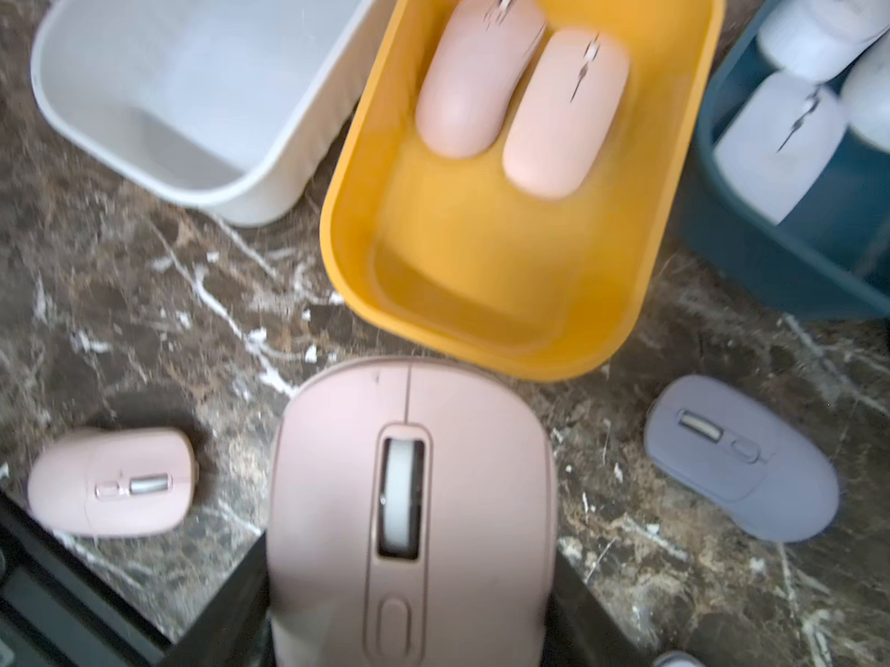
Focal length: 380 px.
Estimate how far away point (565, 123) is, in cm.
23.0
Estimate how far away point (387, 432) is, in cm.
7.1
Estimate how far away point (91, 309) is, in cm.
26.5
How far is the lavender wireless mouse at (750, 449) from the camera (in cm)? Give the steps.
True span ≈ 5.5 cm
Edge pixels: (713, 501), (776, 416)
Apparent span = sqrt((776 - 713)^2 + (501 - 416)^2) = 106 px
Distance = focal length * true span / apparent span = 380 * 5.5 / 106 = 19.7 cm
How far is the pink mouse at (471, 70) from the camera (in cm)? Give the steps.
True span ≈ 5.4 cm
Edge pixels: (434, 53), (514, 89)
Apparent span = sqrt((514 - 434)^2 + (89 - 53)^2) = 88 px
Distance = focal length * true span / apparent span = 380 * 5.4 / 88 = 23.3 cm
